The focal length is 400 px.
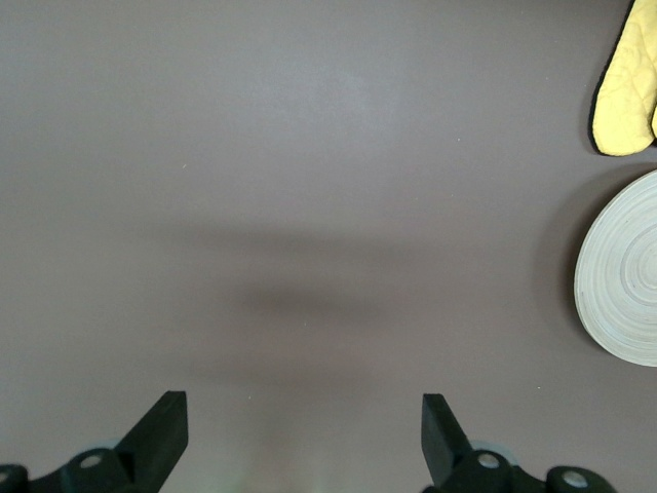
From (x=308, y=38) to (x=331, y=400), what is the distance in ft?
1.696

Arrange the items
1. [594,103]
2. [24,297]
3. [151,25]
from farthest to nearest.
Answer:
[24,297] > [594,103] > [151,25]

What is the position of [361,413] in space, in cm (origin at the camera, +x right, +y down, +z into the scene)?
(4.8, 25.7, 62.9)

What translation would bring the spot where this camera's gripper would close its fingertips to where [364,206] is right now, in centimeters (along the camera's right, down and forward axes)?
(5.6, -12.3, 38.7)

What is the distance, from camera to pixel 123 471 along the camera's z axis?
0.103 metres

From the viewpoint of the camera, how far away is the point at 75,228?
54.7cm

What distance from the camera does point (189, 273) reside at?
1.858 ft

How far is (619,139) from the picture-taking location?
528 mm

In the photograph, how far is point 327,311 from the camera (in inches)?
23.06

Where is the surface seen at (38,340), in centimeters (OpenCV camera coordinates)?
(-43.4, 13.2, 58.3)

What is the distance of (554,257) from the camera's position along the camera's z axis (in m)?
0.579

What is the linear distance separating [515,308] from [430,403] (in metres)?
0.513

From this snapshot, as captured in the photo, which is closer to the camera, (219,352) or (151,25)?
(151,25)

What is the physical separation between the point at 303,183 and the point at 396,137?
139 millimetres

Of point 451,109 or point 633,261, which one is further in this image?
point 633,261

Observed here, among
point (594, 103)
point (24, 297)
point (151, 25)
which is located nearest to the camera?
point (151, 25)

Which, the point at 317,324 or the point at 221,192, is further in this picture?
the point at 317,324

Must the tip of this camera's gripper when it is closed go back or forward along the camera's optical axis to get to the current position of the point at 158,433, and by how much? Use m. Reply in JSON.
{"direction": "back", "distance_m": 0.038}

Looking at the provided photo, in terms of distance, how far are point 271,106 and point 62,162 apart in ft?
0.952

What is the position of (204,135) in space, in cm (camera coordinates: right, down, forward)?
(-16.7, -15.3, 52.3)

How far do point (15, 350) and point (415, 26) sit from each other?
72.5 cm

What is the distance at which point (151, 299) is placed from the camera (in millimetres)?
574

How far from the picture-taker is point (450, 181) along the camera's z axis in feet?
1.796

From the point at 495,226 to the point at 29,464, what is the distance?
0.811 metres

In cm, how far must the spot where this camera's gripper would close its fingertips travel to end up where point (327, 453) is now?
55.0

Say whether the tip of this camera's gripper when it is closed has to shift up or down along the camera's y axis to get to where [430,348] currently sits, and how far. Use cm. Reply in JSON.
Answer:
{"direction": "down", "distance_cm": 8.7}

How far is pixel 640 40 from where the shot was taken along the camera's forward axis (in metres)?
0.501
